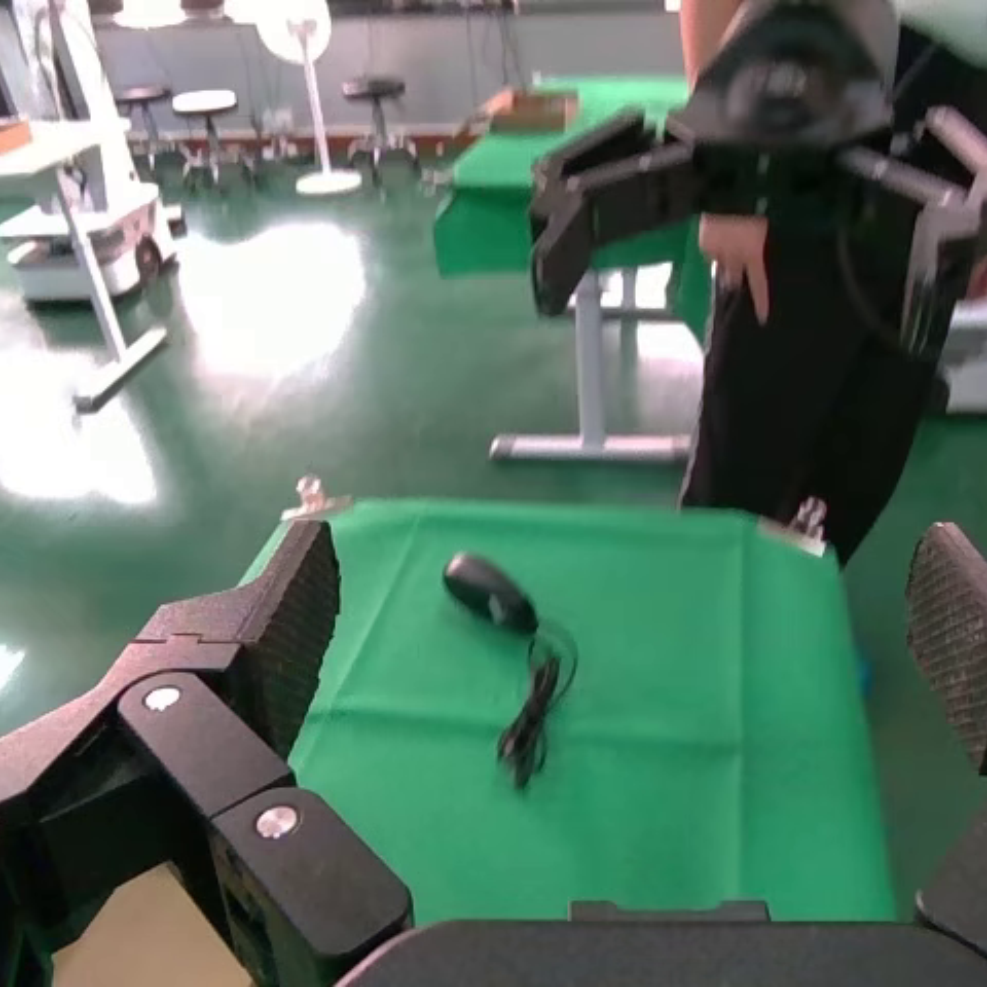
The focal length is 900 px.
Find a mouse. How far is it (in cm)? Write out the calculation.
Location: (473, 576)
Endpoints: (451, 559), (532, 632)
Apparent span = √((532 - 451)² + (632 - 559)²) = 109 px
Physical span ≈ 9.9 cm
Distance = focal length × physical span / apparent span = 900 × 9.9 / 109 = 81.7 cm
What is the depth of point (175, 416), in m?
2.602
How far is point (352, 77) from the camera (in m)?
4.619
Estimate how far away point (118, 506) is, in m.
2.248
